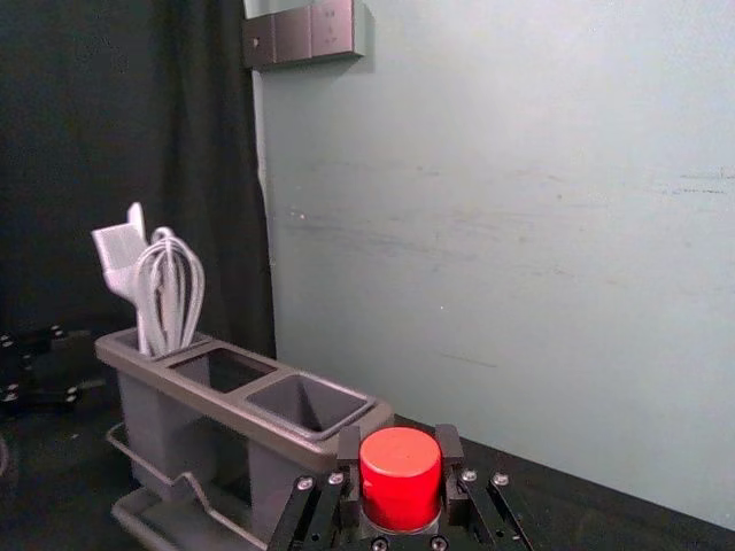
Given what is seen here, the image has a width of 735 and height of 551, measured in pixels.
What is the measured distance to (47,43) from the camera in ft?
2.346

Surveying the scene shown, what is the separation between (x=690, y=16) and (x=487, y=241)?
14.97 inches

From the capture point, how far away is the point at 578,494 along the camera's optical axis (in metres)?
0.412

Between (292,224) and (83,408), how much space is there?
1.754 feet

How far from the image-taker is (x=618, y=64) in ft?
1.956

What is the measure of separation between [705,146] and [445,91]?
368 millimetres

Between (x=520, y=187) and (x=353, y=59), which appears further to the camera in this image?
(x=353, y=59)

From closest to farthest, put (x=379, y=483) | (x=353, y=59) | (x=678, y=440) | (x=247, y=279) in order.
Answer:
(x=379, y=483), (x=678, y=440), (x=353, y=59), (x=247, y=279)

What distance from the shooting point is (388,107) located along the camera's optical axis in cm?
78.7

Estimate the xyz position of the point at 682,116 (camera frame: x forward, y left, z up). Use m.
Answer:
(0.571, -0.403, 0.205)

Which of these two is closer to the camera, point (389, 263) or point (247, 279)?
point (389, 263)

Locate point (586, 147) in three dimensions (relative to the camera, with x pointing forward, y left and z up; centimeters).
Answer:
(63.8, -31.1, 18.3)

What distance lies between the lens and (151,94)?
82.3 centimetres

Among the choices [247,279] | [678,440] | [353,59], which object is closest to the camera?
[678,440]

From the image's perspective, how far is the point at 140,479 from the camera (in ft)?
1.171

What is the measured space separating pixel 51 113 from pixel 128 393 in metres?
0.633

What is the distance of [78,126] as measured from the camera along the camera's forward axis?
76.5 centimetres

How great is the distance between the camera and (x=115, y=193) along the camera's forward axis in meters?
0.824

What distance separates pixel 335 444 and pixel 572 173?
1.913 feet

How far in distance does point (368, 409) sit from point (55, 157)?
30.58 inches

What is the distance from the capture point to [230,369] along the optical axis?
1.075ft

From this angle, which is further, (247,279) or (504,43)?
(247,279)

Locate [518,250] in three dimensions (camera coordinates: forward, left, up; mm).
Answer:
(719, -241, 41)
